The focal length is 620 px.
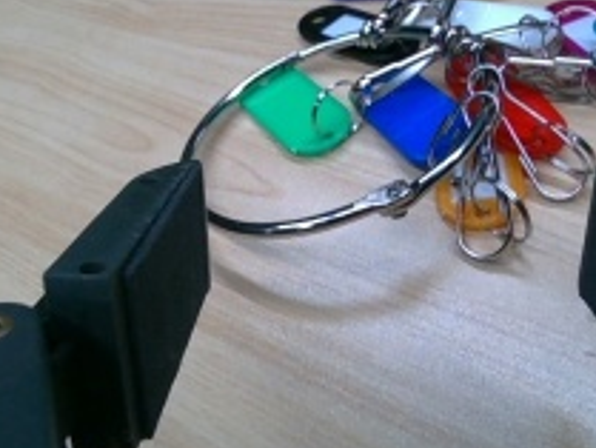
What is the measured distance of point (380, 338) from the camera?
137 millimetres

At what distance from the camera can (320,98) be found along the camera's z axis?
0.548 feet

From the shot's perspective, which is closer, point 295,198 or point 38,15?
point 295,198

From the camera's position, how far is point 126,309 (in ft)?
0.235

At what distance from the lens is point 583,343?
125mm

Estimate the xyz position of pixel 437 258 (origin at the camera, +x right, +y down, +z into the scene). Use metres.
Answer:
(0.033, 0.008, 0.146)

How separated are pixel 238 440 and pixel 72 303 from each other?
0.072 m

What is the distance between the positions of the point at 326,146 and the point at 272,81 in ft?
0.118

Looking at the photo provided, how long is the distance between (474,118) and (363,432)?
0.074 m

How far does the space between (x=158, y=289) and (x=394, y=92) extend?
11.6 centimetres

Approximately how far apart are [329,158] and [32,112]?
0.377 feet

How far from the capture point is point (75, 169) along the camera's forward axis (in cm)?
19.7

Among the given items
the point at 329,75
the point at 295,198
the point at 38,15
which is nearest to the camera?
the point at 295,198

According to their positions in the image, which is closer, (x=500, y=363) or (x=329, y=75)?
(x=500, y=363)

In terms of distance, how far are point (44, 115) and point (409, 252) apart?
14.2 cm

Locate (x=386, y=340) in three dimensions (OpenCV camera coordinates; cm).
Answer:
(2.0, 2.5, 13.6)

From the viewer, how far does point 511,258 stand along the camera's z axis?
141 mm

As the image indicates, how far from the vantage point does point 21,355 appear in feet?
0.209

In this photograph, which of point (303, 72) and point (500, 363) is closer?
point (500, 363)

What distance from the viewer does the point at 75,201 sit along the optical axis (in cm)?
18.9

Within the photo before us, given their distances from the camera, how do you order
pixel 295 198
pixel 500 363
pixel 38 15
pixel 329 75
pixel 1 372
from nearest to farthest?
pixel 1 372, pixel 500 363, pixel 295 198, pixel 329 75, pixel 38 15

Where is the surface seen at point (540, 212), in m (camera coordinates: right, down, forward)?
(0.059, -0.003, 0.146)

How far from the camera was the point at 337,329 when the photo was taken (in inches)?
5.56
